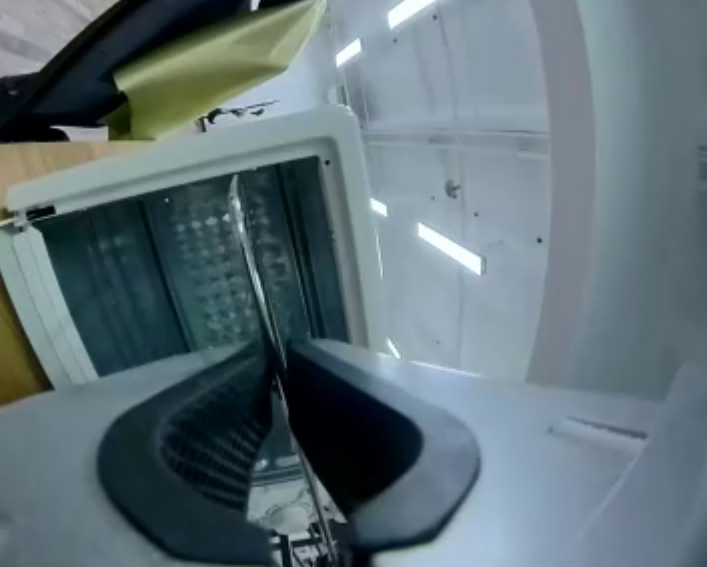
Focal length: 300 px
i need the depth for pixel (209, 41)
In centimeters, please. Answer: 32.0 centimeters
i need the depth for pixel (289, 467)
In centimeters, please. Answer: 32.1 centimeters
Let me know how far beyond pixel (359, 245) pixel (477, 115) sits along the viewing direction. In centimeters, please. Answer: 279.0 centimeters
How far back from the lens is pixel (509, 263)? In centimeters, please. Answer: 356.1 centimeters
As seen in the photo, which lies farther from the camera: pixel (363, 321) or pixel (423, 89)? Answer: pixel (423, 89)
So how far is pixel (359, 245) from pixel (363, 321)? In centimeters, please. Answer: 6.0 centimeters
